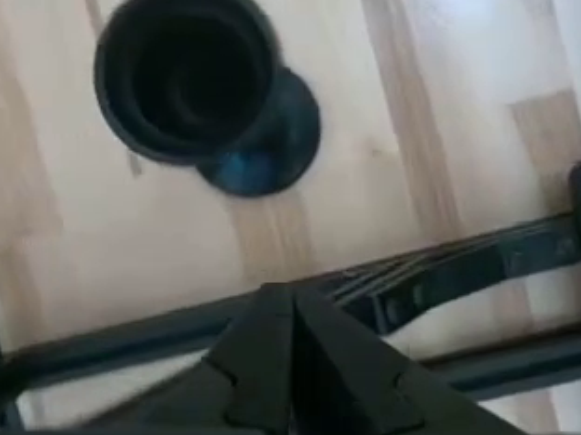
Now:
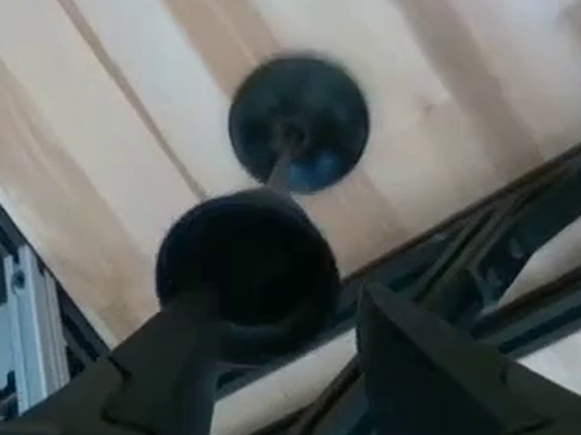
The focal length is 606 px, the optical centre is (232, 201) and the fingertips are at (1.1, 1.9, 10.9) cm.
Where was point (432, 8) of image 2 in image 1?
[403, 65]
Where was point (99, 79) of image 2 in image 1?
[80, 25]
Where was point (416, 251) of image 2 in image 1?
[323, 281]
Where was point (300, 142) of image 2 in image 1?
[249, 137]
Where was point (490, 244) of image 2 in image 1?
[399, 280]
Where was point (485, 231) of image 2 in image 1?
[396, 271]
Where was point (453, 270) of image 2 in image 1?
[356, 294]
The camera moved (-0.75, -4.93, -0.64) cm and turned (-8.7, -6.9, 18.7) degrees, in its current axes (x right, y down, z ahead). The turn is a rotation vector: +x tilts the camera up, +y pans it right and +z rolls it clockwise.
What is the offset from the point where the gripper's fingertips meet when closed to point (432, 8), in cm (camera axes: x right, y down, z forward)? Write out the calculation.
In image 1: (403, 65)
Lens distortion: small
Without the rotation = (403, 65) rotated by (8.7, 6.9, -18.7) degrees = (421, -108)
Shift in y = -108 - 8 = -116 px
Pixels from centre = -108 - 201 = -309 px
Depth = (focal length × move down - pixels from centre × move ahead) / shift = (606 × (-4.93) - (-309) × (-0.64)) / (-116) = (-2987.58 - 197.76) / (-116) = -3185.34 / (-116) = 27.5 cm
Right of the camera ≈ 9.2 cm
Down from the camera ≈ -8.9 cm
Offset = (right, down, depth) - fingertips = (9.2, -8.9, 27.5) - (1.1, 1.9, 10.9) = (8.1, -10.8, 16.6) cm
Is that point where the fingertips would close? no
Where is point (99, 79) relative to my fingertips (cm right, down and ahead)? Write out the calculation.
In image 1: (80, 25)
Lens distortion: small
Without the rotation = (80, 25) rotated by (8.7, 6.9, -18.7) degrees = (85, -23)
Shift in y = -23 - 79 = -102 px
Pixels from centre = -23 - 201 = -224 px
Depth = (focal length × move down - pixels from centre × move ahead) / shift = (606 × (-4.93) - (-224) × (-0.64)) / (-102) = (-2987.58 - 143.36) / (-102) = -3130.94 / (-102) = 30.7 cm
Right of the camera = (x - centre x) × depth / focal length = (99 - 232) × 30.7 / 606 = -6.7 cm
Down from the camera = (y - centre y) × depth / focal length = (79 - 201) × 30.7 / 606 = -6.2 cm
Offset = (right, down, depth) - fingertips = (-6.7, -6.2, 30.7) - (1.1, 1.9, 10.9) = (-7.8, -8.1, 19.8) cm
Is that point where the fingertips would close? no
